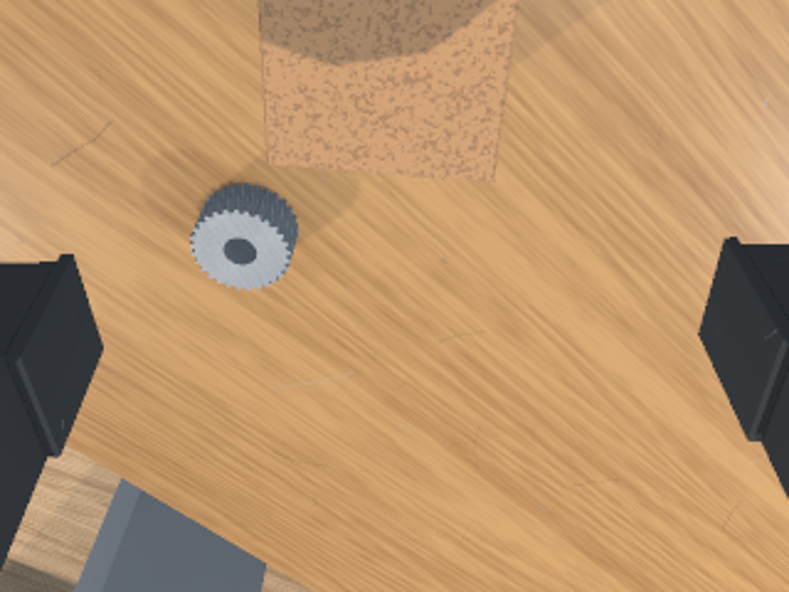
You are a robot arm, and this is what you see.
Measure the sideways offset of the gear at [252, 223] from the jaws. Left by 1.9 inches.
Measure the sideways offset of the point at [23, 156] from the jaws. Left by 5.3 inches.
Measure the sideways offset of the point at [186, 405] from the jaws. Left by 3.7 inches.
